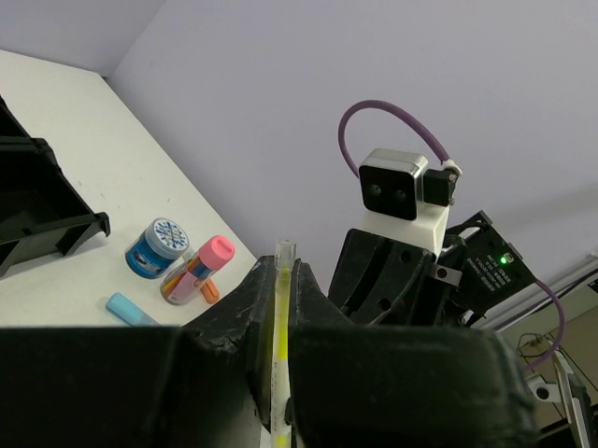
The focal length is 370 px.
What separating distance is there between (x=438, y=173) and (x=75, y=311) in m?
0.420

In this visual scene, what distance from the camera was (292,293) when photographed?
0.340 feet

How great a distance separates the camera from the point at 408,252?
224 mm

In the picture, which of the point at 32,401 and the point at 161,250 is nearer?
the point at 32,401

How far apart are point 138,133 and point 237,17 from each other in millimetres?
328

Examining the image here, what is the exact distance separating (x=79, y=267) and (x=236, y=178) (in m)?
0.439

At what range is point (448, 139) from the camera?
72.1 centimetres

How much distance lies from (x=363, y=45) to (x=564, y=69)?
0.363 meters

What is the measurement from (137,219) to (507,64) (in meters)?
0.716

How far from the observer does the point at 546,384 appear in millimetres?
764

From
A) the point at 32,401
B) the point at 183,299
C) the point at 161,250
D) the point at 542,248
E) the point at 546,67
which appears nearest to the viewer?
the point at 32,401

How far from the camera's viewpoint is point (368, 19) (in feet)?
2.331

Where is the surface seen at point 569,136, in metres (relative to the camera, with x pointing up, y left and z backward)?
(0.166, -0.496, -0.665)

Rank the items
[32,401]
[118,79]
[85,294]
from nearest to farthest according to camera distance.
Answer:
[32,401] < [85,294] < [118,79]

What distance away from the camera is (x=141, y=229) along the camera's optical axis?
1.985 ft

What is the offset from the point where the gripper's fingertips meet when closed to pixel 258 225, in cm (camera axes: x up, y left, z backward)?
(2.1, 8.9, -71.4)

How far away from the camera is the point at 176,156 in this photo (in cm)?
87.5

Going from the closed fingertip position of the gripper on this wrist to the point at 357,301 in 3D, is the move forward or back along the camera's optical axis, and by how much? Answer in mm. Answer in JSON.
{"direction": "forward", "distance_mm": 75}

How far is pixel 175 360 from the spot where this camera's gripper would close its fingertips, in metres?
0.112

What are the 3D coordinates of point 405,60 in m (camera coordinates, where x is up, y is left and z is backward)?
(0.326, -0.208, -0.710)

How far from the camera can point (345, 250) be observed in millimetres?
244

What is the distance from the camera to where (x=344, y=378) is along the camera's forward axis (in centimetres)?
3.1

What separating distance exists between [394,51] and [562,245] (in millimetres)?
499

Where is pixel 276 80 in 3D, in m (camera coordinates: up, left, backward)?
(0.314, 0.049, -0.782)

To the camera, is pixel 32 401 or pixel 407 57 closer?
pixel 32 401

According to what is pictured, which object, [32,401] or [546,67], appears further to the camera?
[546,67]

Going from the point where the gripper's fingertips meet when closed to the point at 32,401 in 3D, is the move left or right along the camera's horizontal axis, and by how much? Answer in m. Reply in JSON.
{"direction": "left", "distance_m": 0.016}
